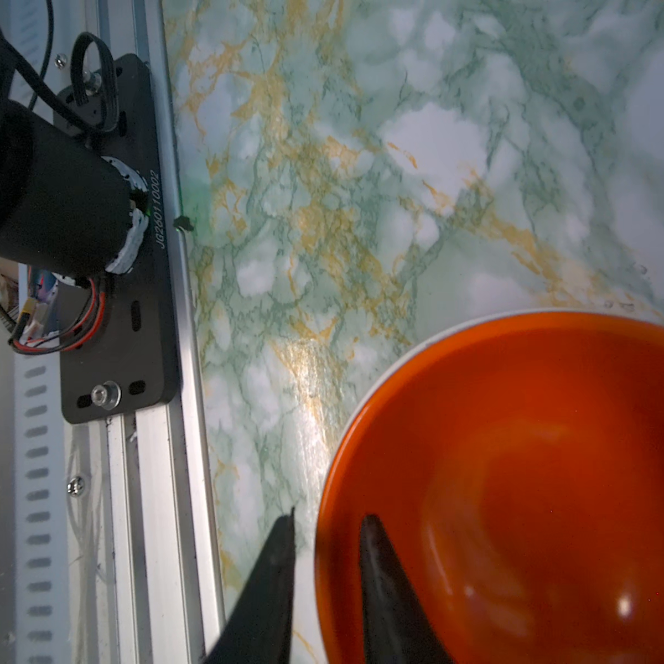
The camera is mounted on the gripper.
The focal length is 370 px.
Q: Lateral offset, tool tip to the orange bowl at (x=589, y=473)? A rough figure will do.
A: 8 centimeters to the right
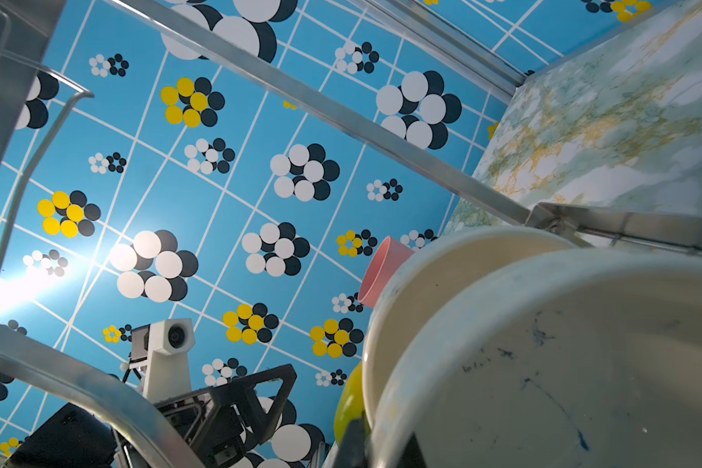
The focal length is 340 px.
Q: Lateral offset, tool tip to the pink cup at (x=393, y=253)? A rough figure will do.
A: 3 centimeters to the right
